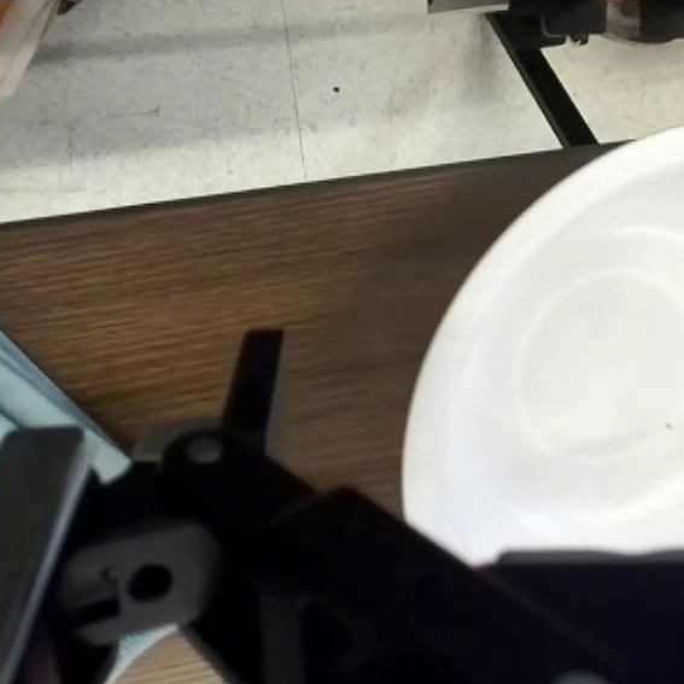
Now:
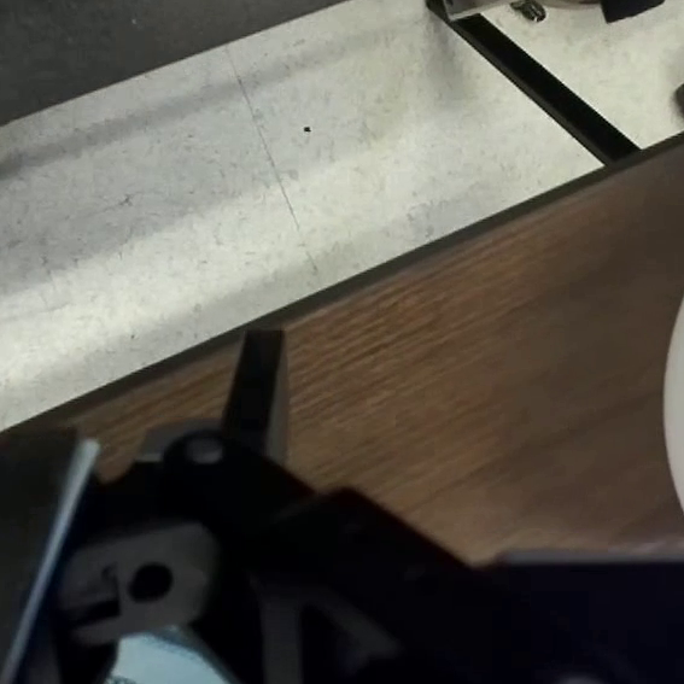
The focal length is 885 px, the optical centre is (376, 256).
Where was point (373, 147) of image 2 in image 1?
[393, 122]
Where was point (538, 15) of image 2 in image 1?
[581, 39]
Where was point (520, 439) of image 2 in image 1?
[334, 359]
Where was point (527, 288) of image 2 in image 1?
[370, 241]
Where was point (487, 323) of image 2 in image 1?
[329, 259]
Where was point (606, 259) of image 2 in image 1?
[443, 236]
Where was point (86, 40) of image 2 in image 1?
out of view
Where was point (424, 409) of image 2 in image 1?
[259, 311]
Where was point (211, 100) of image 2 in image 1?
[255, 40]
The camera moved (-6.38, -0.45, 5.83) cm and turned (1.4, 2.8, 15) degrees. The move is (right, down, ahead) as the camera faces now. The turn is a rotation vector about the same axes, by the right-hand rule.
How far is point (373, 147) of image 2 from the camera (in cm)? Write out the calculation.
In image 1: (393, 122)
Lens distortion: small
Corrected for the turn = (393, 122) rotated by (-1.4, -2.8, -15) degrees = (318, 149)
Parallax in x = 318 - 373 = -55 px
Pixels from centre = 318 - 376 = -58 px
Depth = (focal length × move right - pixels from centre × move ahead) / parallax = (885 × (-6.38) - (-58) × 5.83) / (-55) = (-5646.3 - (-338.14)) / (-55) = -5308.16 / (-55) = 96.5 cm
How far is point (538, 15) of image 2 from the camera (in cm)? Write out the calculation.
In image 1: (581, 39)
Lens distortion: small
Corrected for the turn = (581, 39) rotated by (-1.4, -2.8, -15) degrees = (476, 24)
Parallax in x = 476 - 538 = -62 px
Pixels from centre = 476 - 376 = 100 px
Depth = (focal length × move right - pixels from centre × move ahead) / parallax = (885 × (-6.38) - 100 × 5.83) / (-62) = (-5646.3 - 583) / (-62) = -6229.3 / (-62) = 100.5 cm
